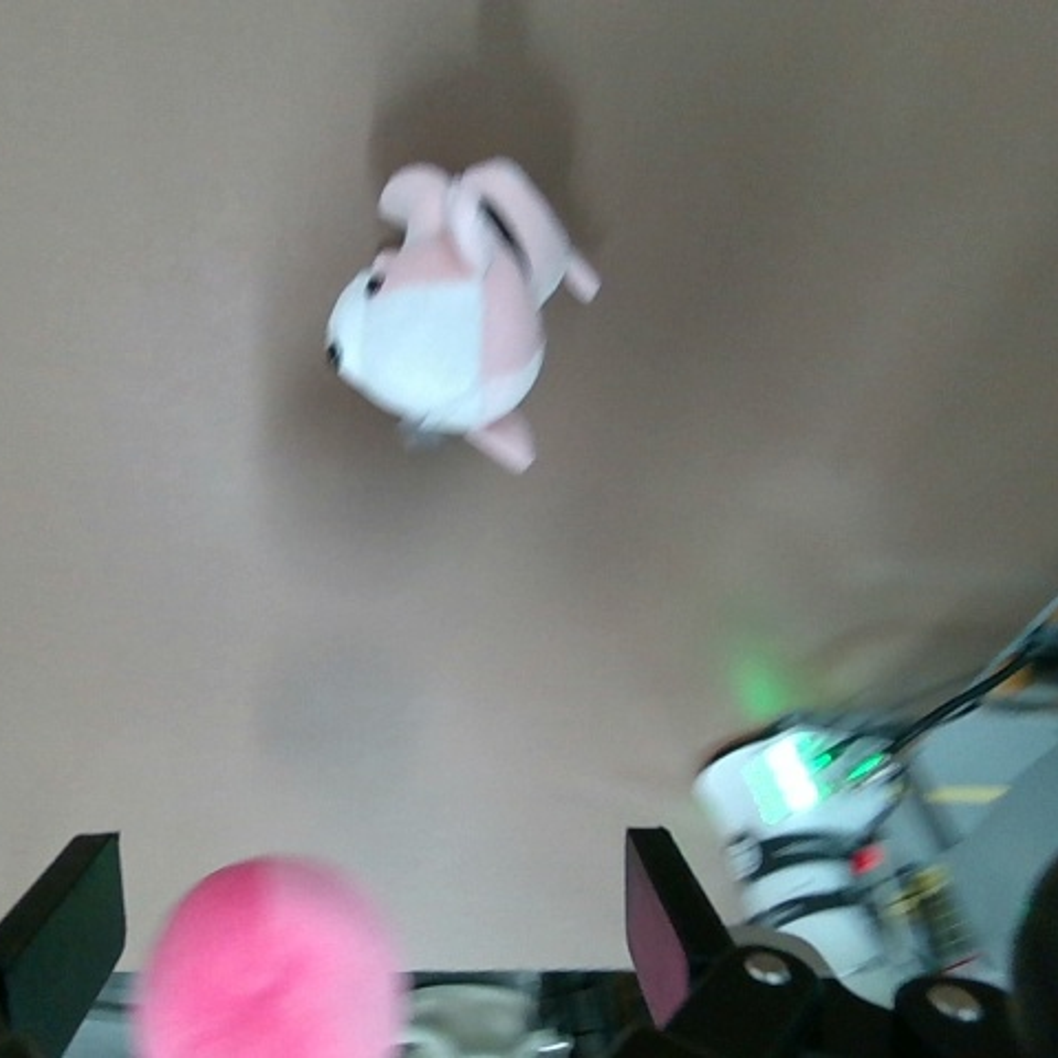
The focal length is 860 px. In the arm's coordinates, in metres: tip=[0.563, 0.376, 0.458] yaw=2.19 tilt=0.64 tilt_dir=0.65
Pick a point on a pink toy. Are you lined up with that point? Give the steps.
Pink toy: at (437, 329)
Where the gripper would land if lowered straight down: (382, 100)
Error right in the image ≈ 0.025 m
Error up in the image ≈ -0.066 m
Image right, in the arm's axes = (cos(yaw), sin(yaw)) = (cos(2.19), sin(2.19)) = (-0.580, 0.814)
Image up, in the arm's axes = (-sin(yaw), cos(yaw)) = (-0.814, -0.580)
Move = error right × image right + error up × image up = 0.025 × (-0.580, 0.814) + (-0.066) × (-0.814, -0.580) = (0.039, 0.059) m
Target = tip + move = (0.563, 0.376) + (0.039, 0.059) = (0.602, 0.435) m
Length of the move = √(0.039² + 0.059²) = 0.071 m
Lined up (within 0.02 m)? 0.071 ≥ 0.02, so no
